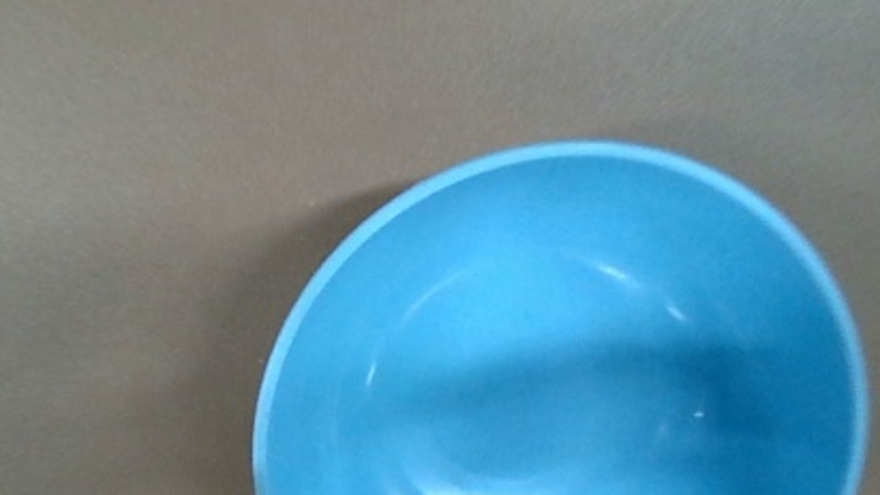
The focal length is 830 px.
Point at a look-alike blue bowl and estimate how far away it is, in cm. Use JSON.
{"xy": [566, 393], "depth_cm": 22.6}
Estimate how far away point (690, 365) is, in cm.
21.9
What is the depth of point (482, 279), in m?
0.21
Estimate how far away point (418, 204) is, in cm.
16.8
